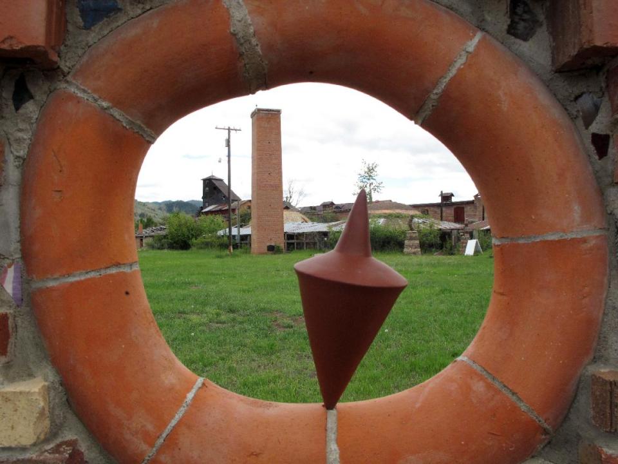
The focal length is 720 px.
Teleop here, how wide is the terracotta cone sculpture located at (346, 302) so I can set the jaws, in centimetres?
around 13.8 centimetres

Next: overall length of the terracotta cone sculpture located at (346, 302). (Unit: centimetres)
around 34.0 centimetres

